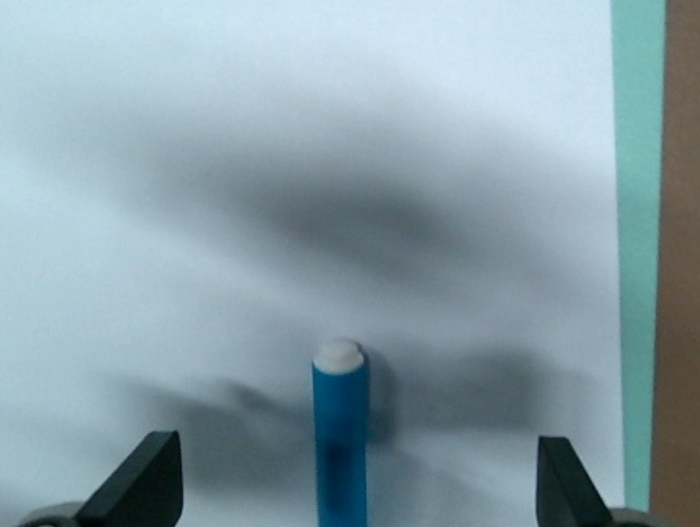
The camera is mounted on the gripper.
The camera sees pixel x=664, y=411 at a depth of 7.4 inches.
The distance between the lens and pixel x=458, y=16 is 6.5 inches.
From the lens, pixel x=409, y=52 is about 6.6 inches away.
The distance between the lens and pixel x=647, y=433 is 7.5 inches.
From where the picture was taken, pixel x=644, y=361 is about 7.3 inches away.
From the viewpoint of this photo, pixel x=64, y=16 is 6.8 inches away.
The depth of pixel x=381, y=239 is 7.1 inches.
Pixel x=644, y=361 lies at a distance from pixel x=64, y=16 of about 7.9 inches.
